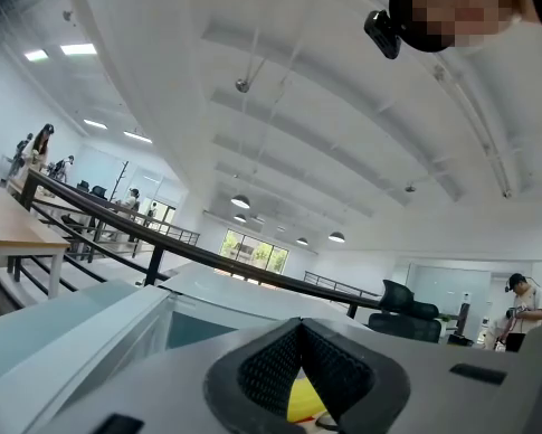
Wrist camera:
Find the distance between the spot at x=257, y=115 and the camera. About 11.1 ft
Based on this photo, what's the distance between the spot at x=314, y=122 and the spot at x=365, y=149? About 3.9 ft
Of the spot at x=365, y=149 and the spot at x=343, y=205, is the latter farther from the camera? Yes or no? Yes
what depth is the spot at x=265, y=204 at About 20.8 ft
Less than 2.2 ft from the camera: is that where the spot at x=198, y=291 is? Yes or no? Yes
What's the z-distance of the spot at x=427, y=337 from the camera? About 2.8 ft
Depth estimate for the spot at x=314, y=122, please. About 10.3 ft
